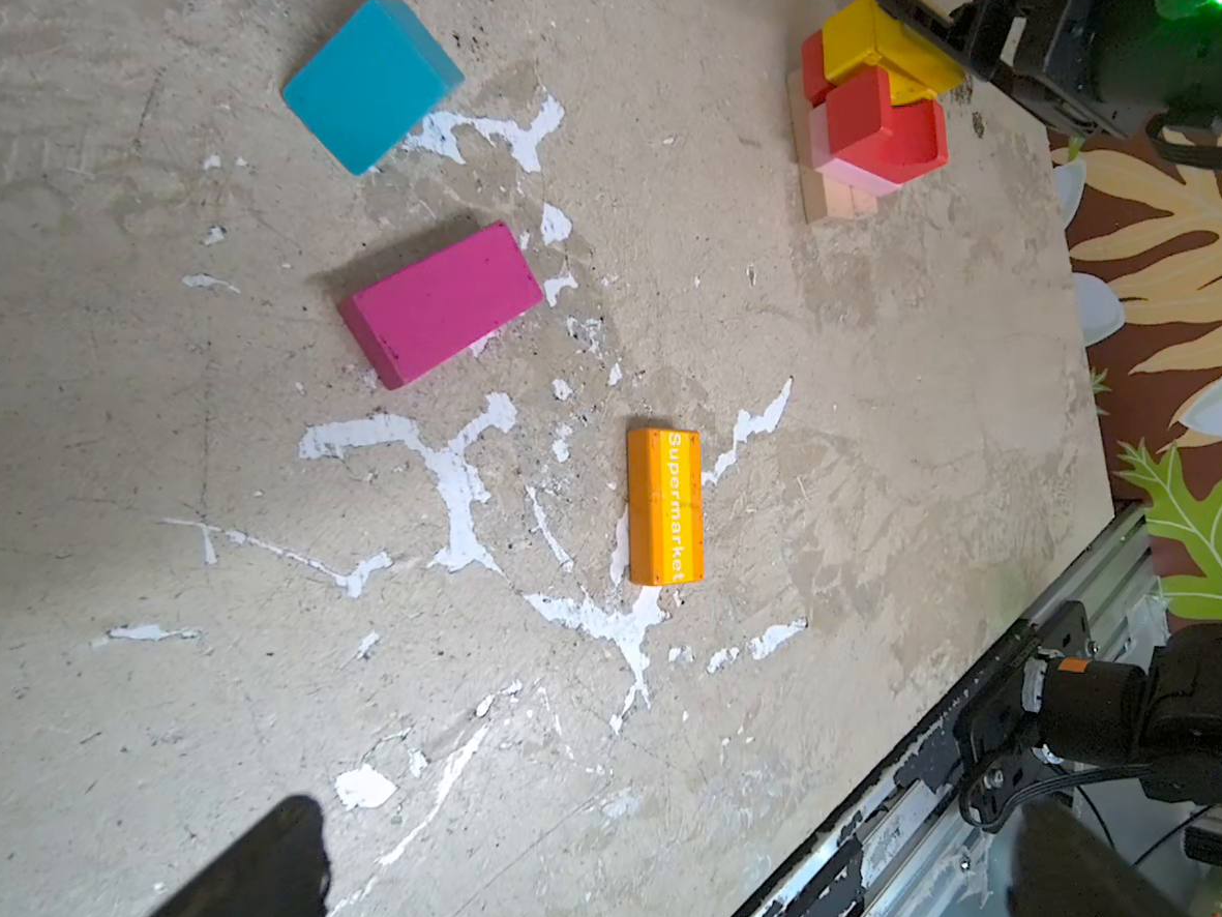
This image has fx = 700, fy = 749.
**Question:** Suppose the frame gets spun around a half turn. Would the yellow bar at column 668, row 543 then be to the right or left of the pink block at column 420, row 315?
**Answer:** Left.

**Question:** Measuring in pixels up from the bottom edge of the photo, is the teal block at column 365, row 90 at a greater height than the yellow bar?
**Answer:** Yes.

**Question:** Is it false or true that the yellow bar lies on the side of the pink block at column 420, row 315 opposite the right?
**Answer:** False.

